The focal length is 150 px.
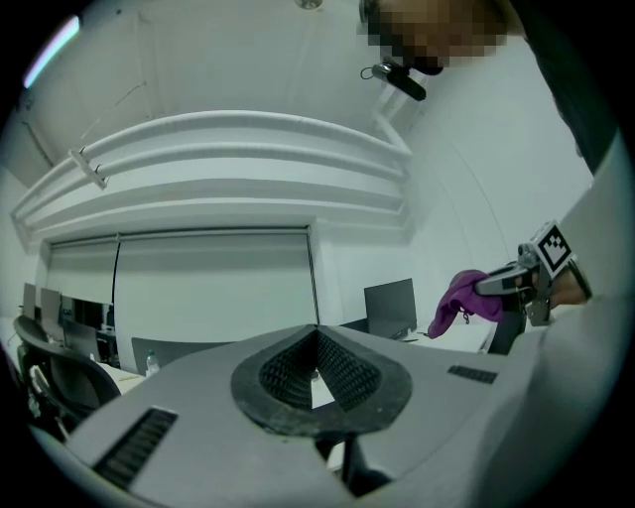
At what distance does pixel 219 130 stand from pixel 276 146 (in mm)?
1052

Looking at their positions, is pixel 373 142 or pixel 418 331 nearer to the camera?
pixel 373 142

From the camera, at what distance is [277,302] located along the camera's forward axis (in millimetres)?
1060

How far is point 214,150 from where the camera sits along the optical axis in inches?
25.26

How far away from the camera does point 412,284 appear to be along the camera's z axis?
1.096 metres

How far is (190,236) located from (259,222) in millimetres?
570

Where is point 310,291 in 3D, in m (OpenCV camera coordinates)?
(-0.051, 0.307, 1.166)

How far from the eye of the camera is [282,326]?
1017 millimetres

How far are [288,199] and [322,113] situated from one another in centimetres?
139.5

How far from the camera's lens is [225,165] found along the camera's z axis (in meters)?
0.899

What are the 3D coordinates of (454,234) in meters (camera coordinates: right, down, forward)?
(1.206, -0.158, 1.027)

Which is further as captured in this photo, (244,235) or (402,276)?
(402,276)

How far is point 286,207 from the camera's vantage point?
1.074 metres

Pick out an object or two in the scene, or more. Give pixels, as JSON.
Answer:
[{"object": "cloth", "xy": [464, 302]}]

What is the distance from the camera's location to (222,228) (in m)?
1.052

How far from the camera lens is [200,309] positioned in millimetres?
864

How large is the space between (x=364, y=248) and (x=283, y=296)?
29.74 inches
